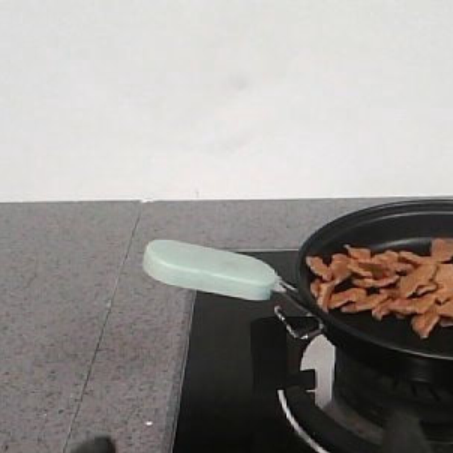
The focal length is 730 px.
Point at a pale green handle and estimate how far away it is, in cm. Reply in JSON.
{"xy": [177, 263], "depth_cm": 33.9}
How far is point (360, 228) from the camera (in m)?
0.445
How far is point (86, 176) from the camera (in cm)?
65.7
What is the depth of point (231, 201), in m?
0.664
